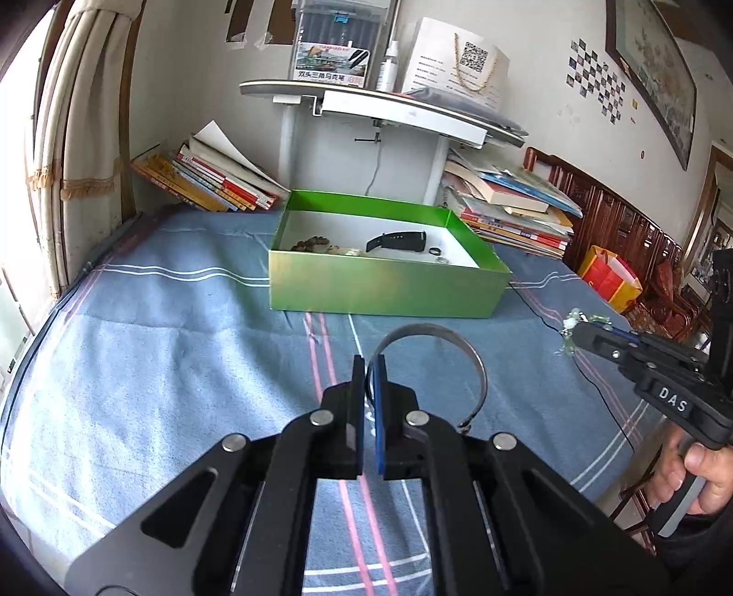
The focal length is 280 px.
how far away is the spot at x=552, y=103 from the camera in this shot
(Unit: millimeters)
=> Its depth is about 587 millimeters.
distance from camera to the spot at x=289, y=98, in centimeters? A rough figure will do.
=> Somewhere near 30 centimeters.
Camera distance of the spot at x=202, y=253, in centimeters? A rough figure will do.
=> 35 centimeters or so.
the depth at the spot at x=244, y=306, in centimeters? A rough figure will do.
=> It's 28 centimeters away.
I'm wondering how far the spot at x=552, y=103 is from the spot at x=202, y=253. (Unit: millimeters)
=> About 1000 millimeters apart.
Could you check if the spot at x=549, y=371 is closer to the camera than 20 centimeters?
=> no
